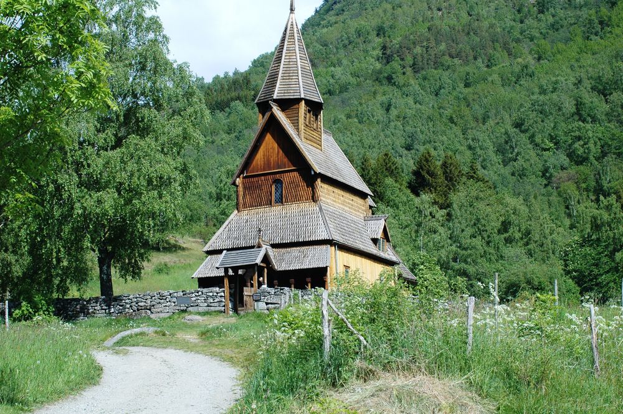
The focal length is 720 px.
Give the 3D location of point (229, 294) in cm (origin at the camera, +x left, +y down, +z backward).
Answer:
(353, 376, -3080)

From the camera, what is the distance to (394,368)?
12156 mm

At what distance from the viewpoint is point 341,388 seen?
1205 cm

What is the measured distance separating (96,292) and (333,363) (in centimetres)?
3653

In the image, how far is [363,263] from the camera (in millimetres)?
36531

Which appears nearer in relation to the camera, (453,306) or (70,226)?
(453,306)

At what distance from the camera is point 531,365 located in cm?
1228

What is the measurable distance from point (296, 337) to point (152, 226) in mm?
17712

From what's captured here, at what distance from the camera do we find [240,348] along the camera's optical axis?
19.5 m

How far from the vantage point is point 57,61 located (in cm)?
1480

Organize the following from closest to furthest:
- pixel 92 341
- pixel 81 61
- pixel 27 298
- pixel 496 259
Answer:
1. pixel 81 61
2. pixel 92 341
3. pixel 27 298
4. pixel 496 259

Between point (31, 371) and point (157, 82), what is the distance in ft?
66.6

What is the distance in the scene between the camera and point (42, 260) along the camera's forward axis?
3161cm

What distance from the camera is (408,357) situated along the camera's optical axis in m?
12.3

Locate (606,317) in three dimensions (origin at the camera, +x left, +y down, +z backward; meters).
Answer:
(-6.73, 2.53, -16.31)

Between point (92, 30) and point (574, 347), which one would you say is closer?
point (574, 347)

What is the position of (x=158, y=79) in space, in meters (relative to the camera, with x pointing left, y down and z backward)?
(6.94, -5.79, -32.44)

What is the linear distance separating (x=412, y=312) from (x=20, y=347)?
867 centimetres

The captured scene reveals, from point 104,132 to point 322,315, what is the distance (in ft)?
67.8

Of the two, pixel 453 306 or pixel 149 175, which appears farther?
pixel 149 175

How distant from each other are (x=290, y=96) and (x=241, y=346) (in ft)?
61.9

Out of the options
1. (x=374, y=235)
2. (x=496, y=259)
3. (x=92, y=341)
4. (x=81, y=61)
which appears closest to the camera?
(x=81, y=61)

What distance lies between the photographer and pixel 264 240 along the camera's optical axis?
1321 inches
